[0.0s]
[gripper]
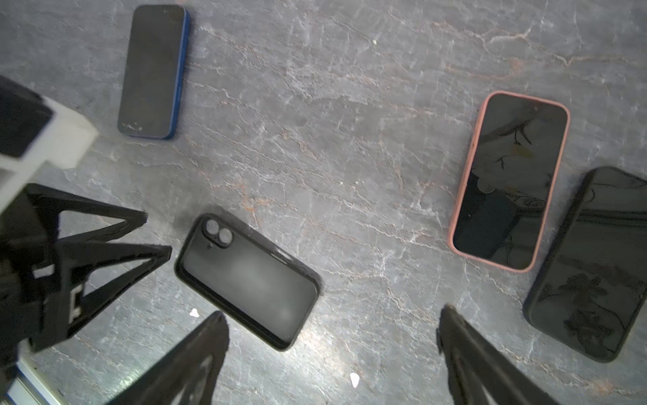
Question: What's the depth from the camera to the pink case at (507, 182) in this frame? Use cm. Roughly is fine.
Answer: 21 centimeters

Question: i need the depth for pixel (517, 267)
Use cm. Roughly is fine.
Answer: 21 centimeters

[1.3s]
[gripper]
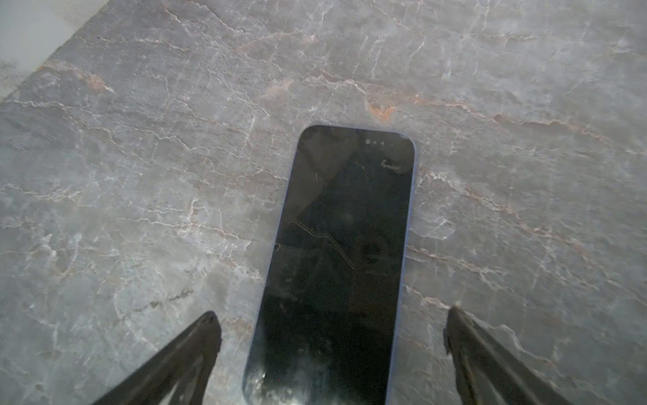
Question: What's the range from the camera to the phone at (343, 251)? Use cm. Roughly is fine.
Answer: 12 centimeters

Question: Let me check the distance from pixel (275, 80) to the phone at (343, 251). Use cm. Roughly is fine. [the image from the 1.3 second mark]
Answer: 13 centimeters

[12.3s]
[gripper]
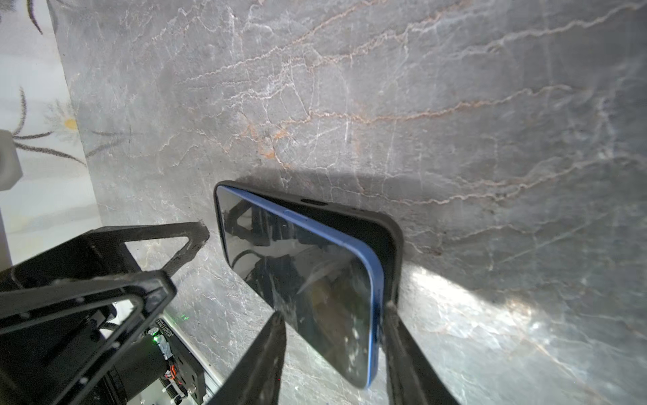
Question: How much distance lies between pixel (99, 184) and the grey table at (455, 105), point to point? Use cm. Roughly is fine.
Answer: 57 centimeters

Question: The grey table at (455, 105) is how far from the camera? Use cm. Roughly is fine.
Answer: 9 centimeters

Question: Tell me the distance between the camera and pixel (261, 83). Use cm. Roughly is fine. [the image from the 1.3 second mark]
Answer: 17 centimeters

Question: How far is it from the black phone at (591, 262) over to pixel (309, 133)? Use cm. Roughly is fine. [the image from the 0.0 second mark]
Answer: 28 centimeters

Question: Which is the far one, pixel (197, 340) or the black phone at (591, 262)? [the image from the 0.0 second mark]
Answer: the black phone at (591, 262)

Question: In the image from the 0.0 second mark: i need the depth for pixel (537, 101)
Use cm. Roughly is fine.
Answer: 21 centimeters

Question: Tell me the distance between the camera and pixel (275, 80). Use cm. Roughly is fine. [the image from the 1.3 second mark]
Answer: 17 centimeters

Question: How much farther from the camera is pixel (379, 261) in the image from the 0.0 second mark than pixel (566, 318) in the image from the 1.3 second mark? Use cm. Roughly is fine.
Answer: 12 centimeters

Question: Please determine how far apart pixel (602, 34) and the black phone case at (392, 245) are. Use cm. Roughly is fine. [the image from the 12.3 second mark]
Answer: 10 centimeters

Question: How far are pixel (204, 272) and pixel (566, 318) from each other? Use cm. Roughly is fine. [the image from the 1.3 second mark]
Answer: 19 centimeters

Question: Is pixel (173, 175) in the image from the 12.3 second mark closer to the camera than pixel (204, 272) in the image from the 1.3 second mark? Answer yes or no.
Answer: no

